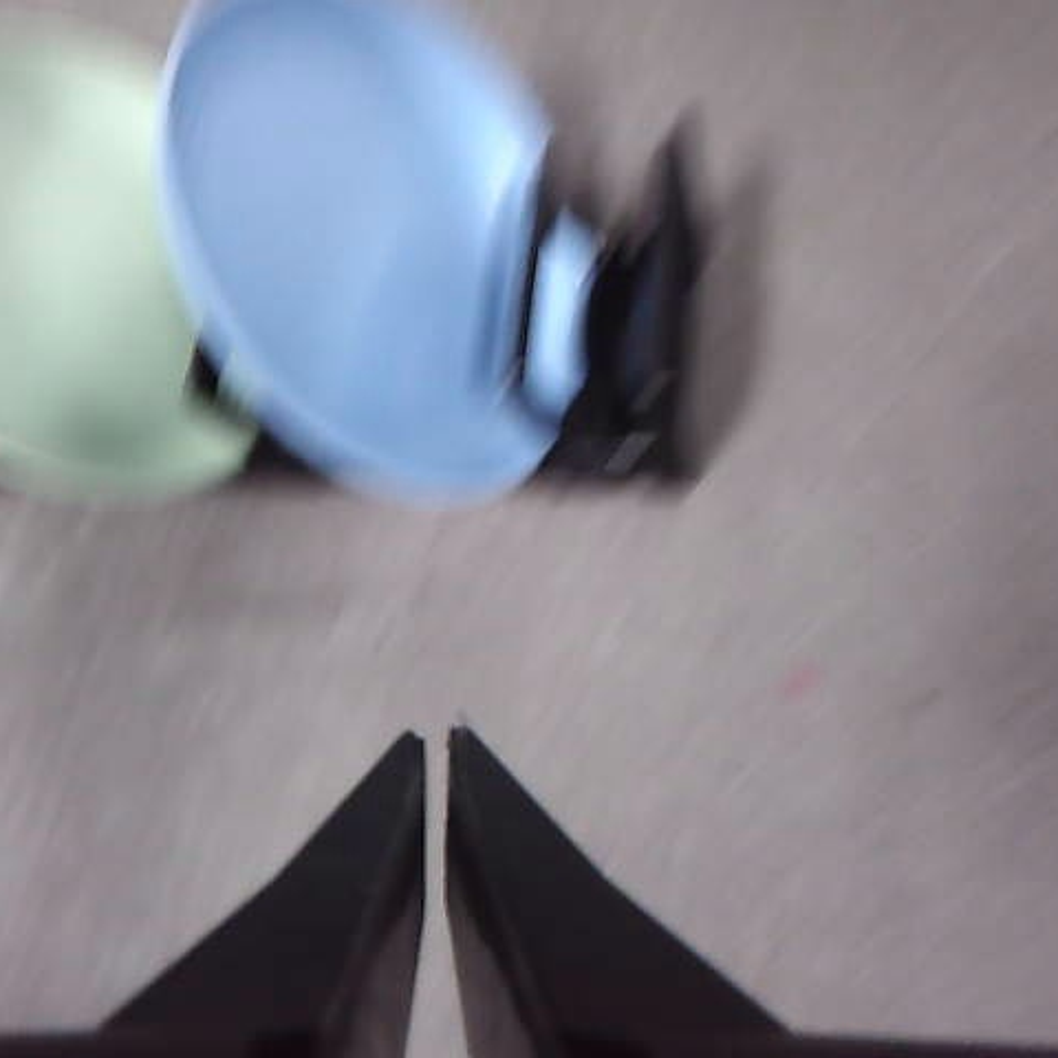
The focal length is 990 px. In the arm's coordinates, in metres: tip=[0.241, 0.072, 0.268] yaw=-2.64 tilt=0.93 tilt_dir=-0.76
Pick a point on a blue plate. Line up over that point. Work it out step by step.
Blue plate: at (353, 155)
Going straight down, the gripper lands at: (713, 954)
Offset right in the image ≈ -0.084 m
Offset up in the image ≈ 0.277 m
Image right, in the arm's axes = (cos(yaw), sin(yaw)) = (cos(-2.64), sin(-2.64)) = (-0.877, -0.481)
Image up, in the arm's axes = (-sin(yaw), cos(yaw)) = (0.481, -0.877)
Move = offset right × image right + offset up × image up = -0.084 × (-0.877, -0.481) + 0.277 × (0.481, -0.877) = (0.207, -0.203) m
New position = tip + move = (0.241, 0.072) + (0.207, -0.203) = (0.448, -0.131) m
Length of the move = √(0.207² + (-0.203)²) = 0.290 m
Lined up before moving (within 0.02 m)? 0.290 ≥ 0.02, so no
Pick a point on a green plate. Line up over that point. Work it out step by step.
Green plate: at (5, 274)
Going straight down, the gripper lands at: (713, 954)
Offset right in the image ≈ -0.235 m
Offset up in the image ≈ 0.254 m
Image right, in the arm's axes = (cos(yaw), sin(yaw)) = (cos(-2.64), sin(-2.64)) = (-0.877, -0.481)
Image up, in the arm's axes = (-sin(yaw), cos(yaw)) = (0.481, -0.877)
Move = offset right × image right + offset up × image up = -0.235 × (-0.877, -0.481) + 0.254 × (0.481, -0.877) = (0.328, -0.110) m
New position = tip + move = (0.241, 0.072) + (0.328, -0.110) = (0.569, -0.038) m
Length of the move = √(0.328² + (-0.110)²) = 0.346 m
Lined up before moving (within 0.02 m)? 0.346 ≥ 0.02, so no
